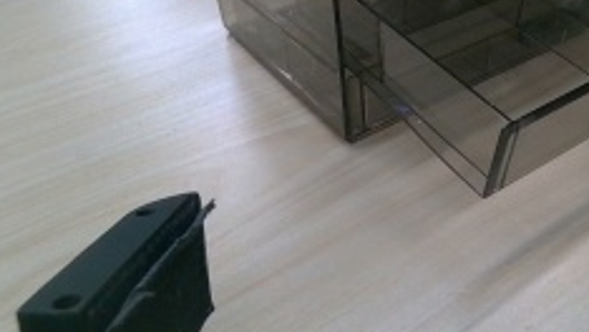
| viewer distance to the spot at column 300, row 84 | 258 mm |
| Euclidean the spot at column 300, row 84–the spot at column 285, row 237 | 82 mm |
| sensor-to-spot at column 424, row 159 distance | 229 mm |
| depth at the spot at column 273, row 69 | 281 mm |
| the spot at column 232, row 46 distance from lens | 312 mm |
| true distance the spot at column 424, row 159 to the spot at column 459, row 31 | 59 mm |
